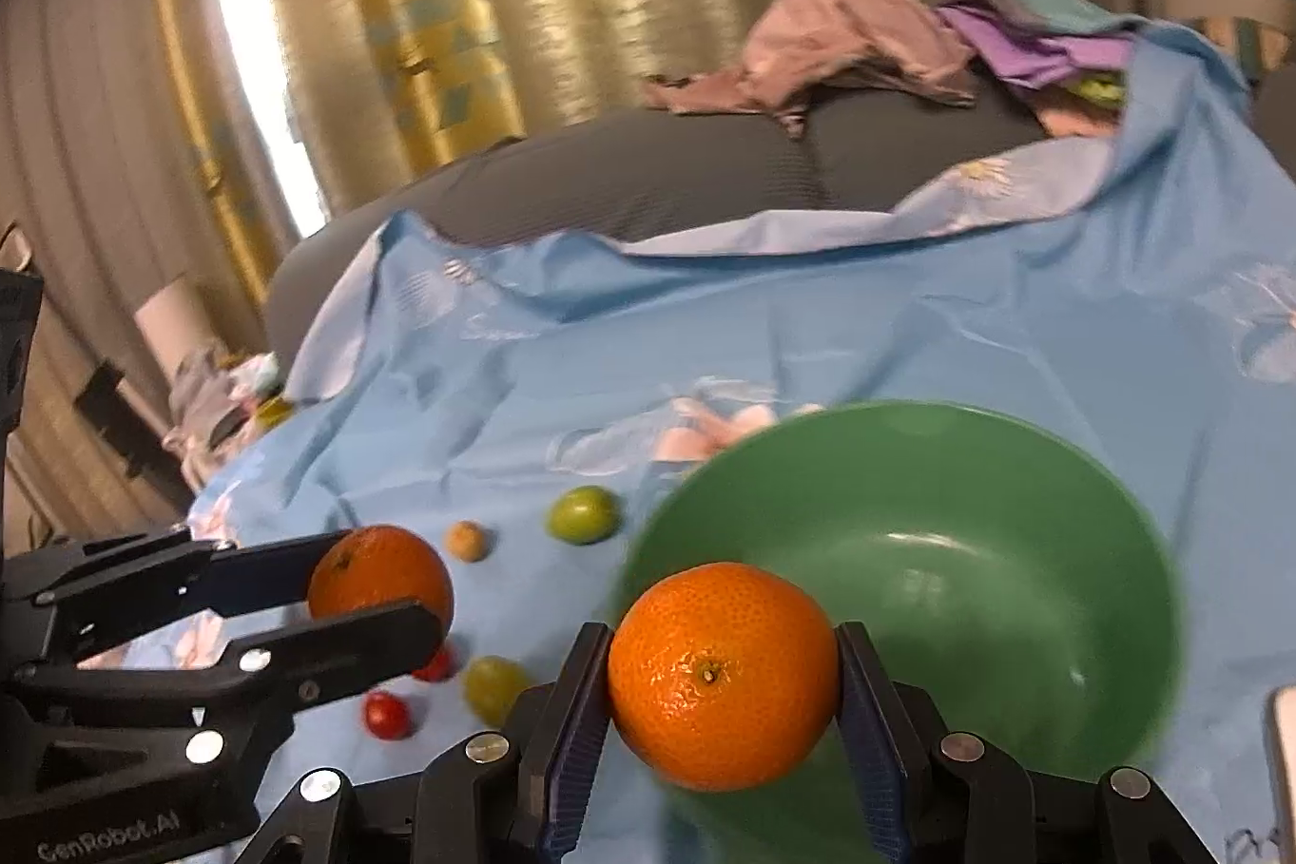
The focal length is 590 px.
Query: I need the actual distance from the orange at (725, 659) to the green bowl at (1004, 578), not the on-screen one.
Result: 8 inches.
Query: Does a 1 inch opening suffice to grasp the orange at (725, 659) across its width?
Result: No.
